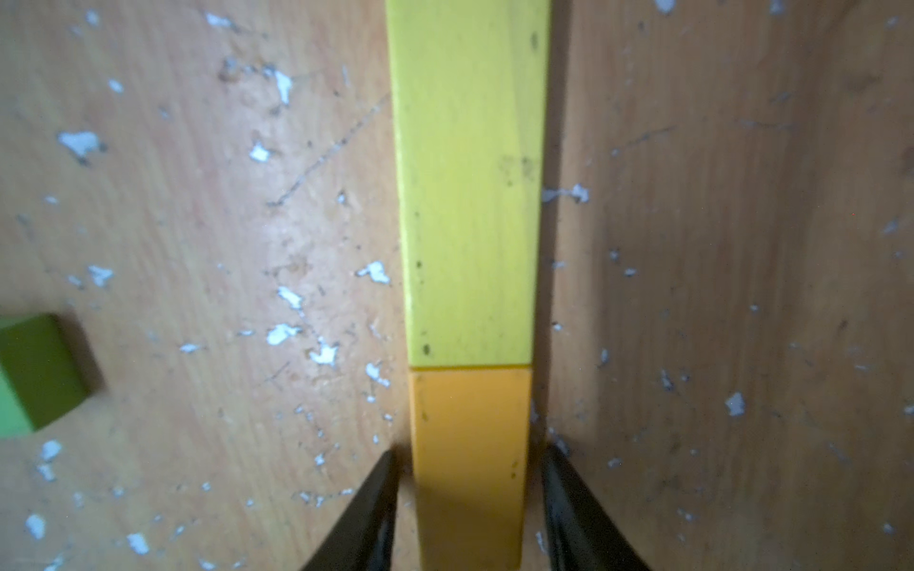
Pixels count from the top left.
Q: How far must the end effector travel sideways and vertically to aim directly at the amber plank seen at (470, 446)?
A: Right: 0.2 cm, up: 1.9 cm.
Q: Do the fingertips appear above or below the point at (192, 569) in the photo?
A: Above.
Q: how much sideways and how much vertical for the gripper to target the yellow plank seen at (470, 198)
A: Right: 0.1 cm, up: 7.3 cm.
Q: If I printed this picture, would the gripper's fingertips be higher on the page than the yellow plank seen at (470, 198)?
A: No.
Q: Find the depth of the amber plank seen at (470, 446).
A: ~7.8 cm.
